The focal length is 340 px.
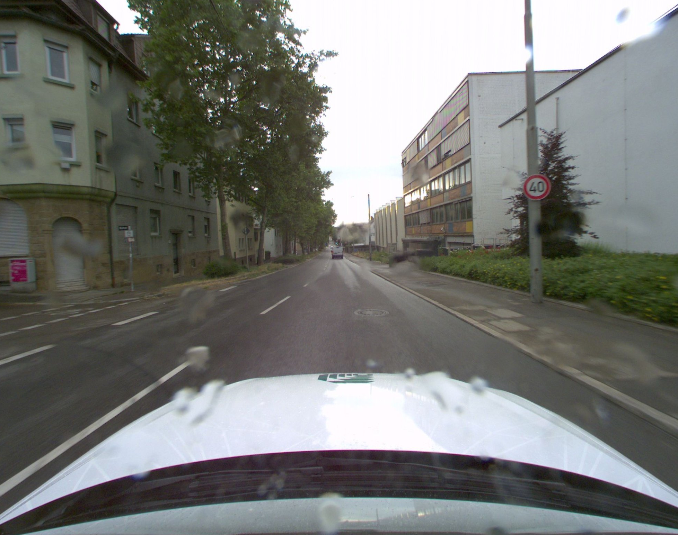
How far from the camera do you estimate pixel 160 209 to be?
21.4 meters

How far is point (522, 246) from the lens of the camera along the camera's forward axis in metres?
13.6

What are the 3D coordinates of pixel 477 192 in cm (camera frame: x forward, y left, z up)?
(2845, -1193, 639)

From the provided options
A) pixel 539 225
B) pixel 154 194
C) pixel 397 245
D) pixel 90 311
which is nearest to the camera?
pixel 90 311

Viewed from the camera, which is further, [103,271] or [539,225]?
[103,271]

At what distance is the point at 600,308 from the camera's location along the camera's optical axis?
688 cm

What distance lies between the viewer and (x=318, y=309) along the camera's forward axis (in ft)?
27.9

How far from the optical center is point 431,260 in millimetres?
19374

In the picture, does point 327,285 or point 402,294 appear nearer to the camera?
point 402,294

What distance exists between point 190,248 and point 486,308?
77.0 feet

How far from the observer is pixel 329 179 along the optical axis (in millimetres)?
39067

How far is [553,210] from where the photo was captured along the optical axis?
40.4 ft

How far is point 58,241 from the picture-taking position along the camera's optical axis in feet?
47.9

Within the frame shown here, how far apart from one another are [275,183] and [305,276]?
6694mm

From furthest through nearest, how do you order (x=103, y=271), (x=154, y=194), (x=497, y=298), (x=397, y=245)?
(x=397, y=245)
(x=154, y=194)
(x=103, y=271)
(x=497, y=298)

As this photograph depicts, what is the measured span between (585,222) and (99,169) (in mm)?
22930

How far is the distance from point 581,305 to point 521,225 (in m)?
7.49

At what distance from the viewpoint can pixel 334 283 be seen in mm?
14763

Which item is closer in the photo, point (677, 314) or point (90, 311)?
point (677, 314)

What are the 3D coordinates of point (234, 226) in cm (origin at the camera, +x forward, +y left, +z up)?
(3773, 1168, 458)

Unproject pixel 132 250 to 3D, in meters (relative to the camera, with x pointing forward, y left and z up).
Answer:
(18.63, 11.39, 0.97)

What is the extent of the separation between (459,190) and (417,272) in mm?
16300

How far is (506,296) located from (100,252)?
17.1 meters
